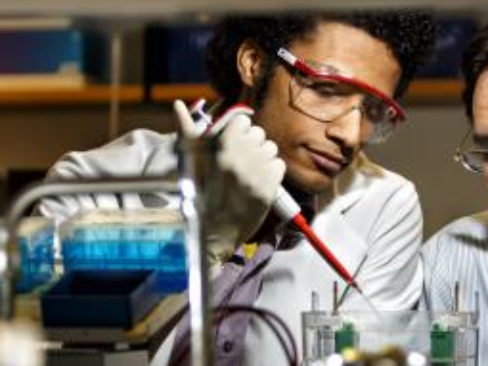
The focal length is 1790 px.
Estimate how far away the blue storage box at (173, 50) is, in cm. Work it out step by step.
Endpoints: (143, 54), (206, 54)
Real size ≈ 12.0 cm
Size in pixels = 206 - 143 = 63 px
Depth = focal length * real size / size in pixels = 1790 * 12.0 / 63 = 341.0 cm
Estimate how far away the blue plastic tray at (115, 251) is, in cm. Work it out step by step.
Endpoints: (61, 251), (185, 251)
Real size ≈ 15.1 cm
Size in pixels = 185 - 61 = 124 px
Depth = focal length * real size / size in pixels = 1790 * 15.1 / 124 = 218.0 cm
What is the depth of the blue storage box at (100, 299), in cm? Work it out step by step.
Endpoints: (40, 298), (160, 298)
Real size ≈ 13.6 cm
Size in pixels = 160 - 40 = 120 px
Depth = focal length * real size / size in pixels = 1790 * 13.6 / 120 = 202.9 cm
